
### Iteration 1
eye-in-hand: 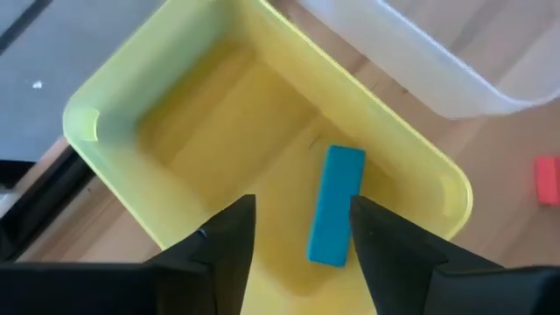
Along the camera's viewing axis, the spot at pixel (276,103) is 8.1 inches out.
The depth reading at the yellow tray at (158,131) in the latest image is 8.3 inches.

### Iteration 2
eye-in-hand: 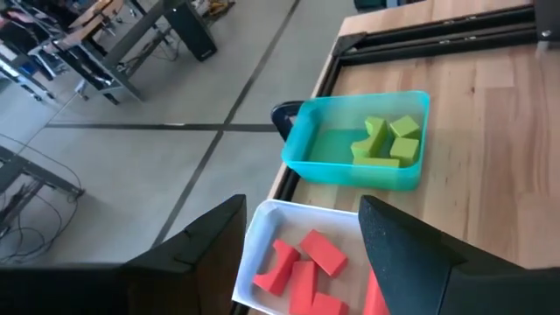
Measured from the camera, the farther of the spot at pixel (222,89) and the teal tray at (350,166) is the spot at pixel (222,89).
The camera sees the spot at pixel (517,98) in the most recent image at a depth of 14.8 inches.
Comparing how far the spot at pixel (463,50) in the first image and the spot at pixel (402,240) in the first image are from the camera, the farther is the spot at pixel (463,50) in the first image.
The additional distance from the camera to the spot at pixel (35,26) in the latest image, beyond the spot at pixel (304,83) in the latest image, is 35.8 inches.
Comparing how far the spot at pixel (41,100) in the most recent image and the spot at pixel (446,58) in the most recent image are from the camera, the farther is the spot at pixel (41,100) in the most recent image.
